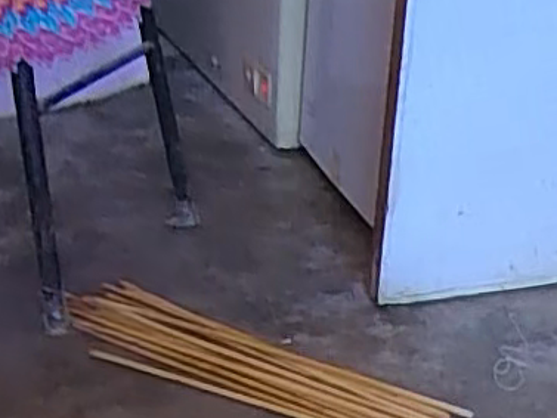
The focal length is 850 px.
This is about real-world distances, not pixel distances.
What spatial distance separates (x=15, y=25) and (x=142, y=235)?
1.644ft

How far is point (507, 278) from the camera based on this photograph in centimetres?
121.1

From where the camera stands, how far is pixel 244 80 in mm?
1927

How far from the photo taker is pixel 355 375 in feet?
3.50

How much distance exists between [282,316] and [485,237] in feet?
1.03

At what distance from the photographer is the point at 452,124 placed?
1050mm

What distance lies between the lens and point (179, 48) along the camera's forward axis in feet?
7.63

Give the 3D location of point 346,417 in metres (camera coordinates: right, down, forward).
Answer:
(0.084, 0.251, 1.011)

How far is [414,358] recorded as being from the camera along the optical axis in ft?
3.65

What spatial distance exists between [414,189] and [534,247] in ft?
0.69

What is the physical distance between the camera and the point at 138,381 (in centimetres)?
109.7

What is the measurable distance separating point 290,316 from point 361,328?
0.12m

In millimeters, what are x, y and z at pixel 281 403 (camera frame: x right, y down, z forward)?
(7, 241, 1049)

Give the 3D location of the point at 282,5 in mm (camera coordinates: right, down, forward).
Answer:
(20, -488, 2094)

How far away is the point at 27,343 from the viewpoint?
3.881 feet

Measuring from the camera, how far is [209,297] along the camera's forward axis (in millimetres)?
1339
